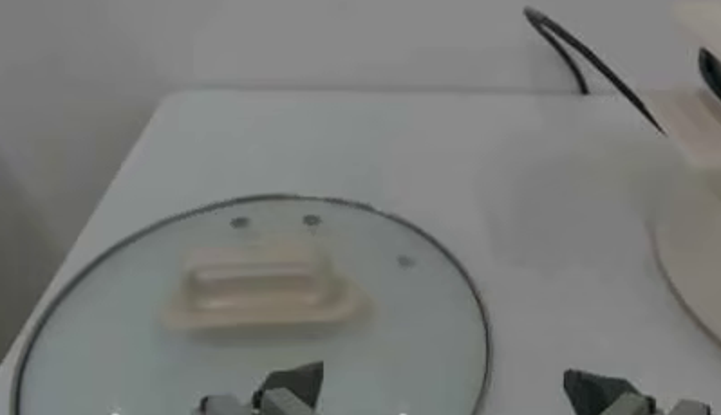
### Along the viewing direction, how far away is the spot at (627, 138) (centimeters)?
57.5 cm.

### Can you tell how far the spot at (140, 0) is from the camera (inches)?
23.9 in.

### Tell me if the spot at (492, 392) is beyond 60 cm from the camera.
Nope.

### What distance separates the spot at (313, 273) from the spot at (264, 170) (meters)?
0.197 m.

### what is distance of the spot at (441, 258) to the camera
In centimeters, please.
42.9 cm.

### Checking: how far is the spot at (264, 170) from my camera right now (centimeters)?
53.3 cm.

